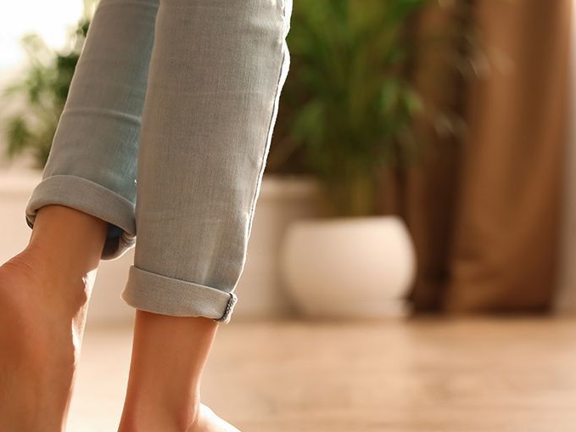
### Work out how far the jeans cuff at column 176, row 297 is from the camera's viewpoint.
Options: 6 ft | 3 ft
6 ft

